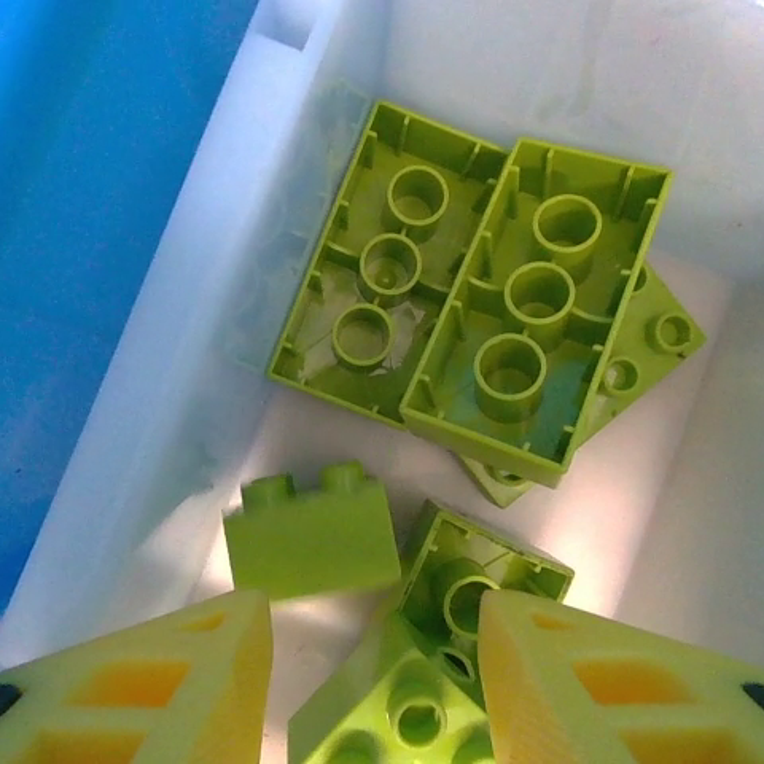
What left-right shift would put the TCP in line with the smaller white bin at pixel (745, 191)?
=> right 8 centimeters
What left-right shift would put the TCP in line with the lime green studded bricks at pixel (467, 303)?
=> right 2 centimeters
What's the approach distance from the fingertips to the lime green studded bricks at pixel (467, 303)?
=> 6 centimeters
